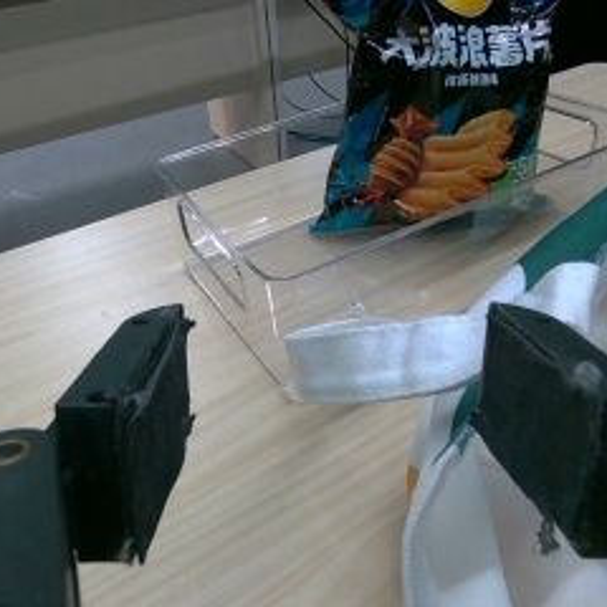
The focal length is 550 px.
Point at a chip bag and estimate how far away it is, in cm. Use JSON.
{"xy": [451, 59], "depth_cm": 29.3}
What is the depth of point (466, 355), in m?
0.15
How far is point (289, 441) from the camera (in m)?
0.26
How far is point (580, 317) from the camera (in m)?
0.11
